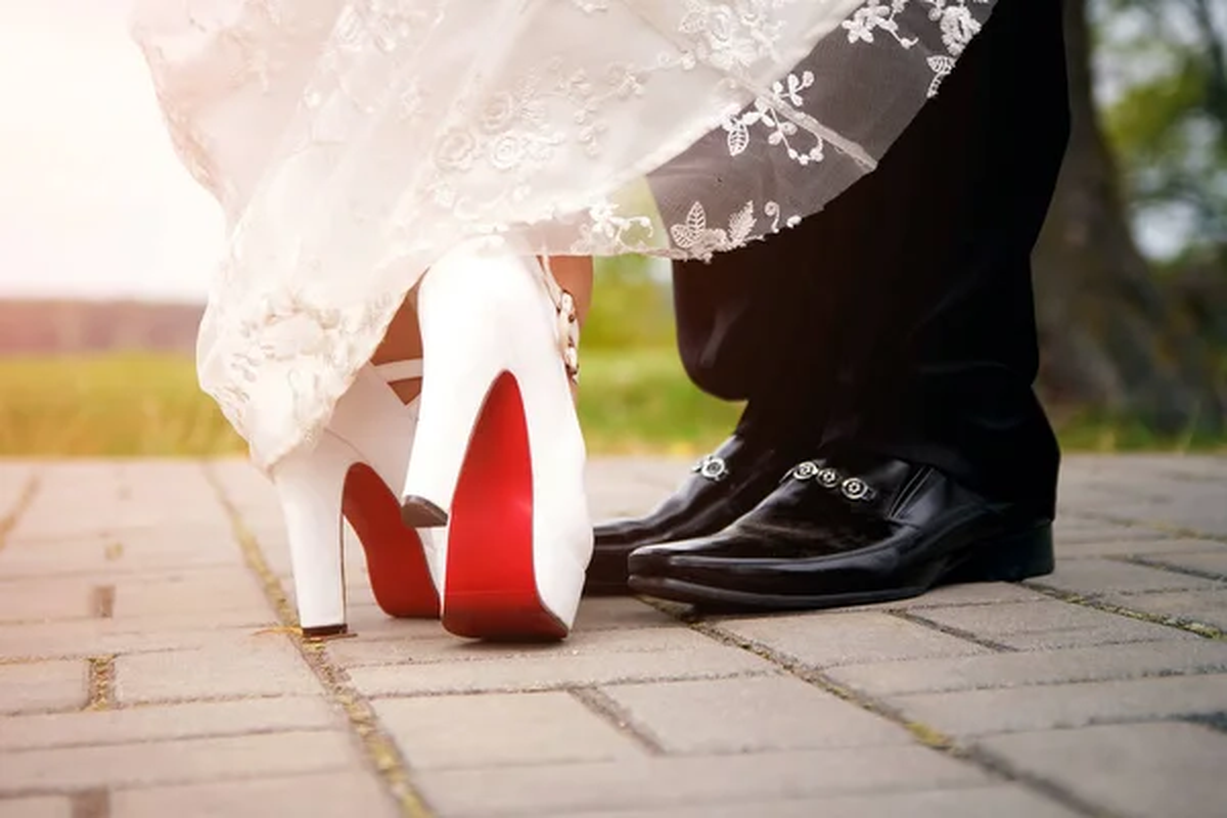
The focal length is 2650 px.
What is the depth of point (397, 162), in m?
1.575
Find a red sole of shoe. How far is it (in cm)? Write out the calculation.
Pixel: (495, 530)
Endpoints: (495, 639), (504, 373)
Apparent size = sqrt((504 - 495)**2 + (639 - 373)**2) = 266 px
Physical size ~ 15.3 cm
Depth = focal length * physical size / apparent size = 2650 * 15.3 / 266 = 152.4 cm
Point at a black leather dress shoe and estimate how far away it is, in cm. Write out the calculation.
Pixel: (851, 542)
Endpoints: (630, 567), (1048, 522)
Apparent size = sqrt((1048 - 630)**2 + (567 - 522)**2) = 420 px
Physical size ~ 26.9 cm
Depth = focal length * physical size / apparent size = 2650 * 26.9 / 420 = 169.7 cm
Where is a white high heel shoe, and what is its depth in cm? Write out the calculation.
Pixel: (502, 444)
Endpoints: (481, 248), (514, 637)
Apparent size = sqrt((514 - 481)**2 + (637 - 248)**2) = 390 px
Physical size ~ 22.6 cm
Depth = focal length * physical size / apparent size = 2650 * 22.6 / 390 = 153.6 cm
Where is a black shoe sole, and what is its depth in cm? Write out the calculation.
Pixel: (966, 569)
Endpoints: (634, 589), (1052, 557)
Apparent size = sqrt((1052 - 634)**2 + (589 - 557)**2) = 419 px
Physical size ~ 27.8 cm
Depth = focal length * physical size / apparent size = 2650 * 27.8 / 419 = 175.8 cm
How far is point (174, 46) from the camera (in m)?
1.646
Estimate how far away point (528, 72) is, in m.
1.583
